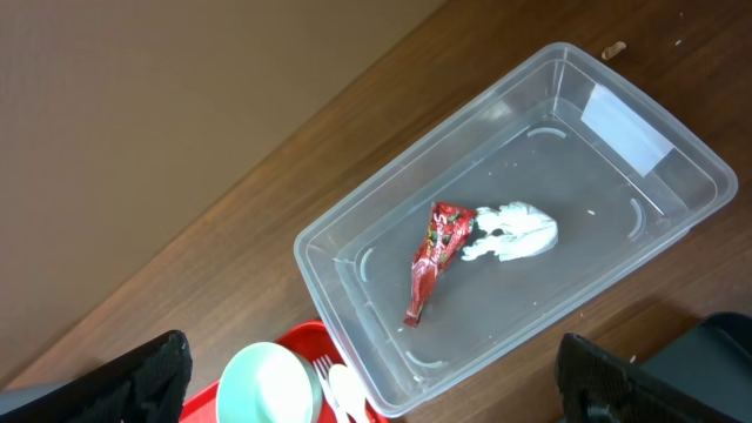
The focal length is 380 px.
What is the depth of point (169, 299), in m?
0.541
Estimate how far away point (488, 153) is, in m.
0.427
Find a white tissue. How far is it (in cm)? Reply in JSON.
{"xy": [529, 239], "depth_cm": 36.1}
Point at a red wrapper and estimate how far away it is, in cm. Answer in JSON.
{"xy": [450, 225], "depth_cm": 40.1}
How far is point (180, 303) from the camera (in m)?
0.532
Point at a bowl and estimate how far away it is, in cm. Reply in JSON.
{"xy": [270, 388], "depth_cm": 43.2}
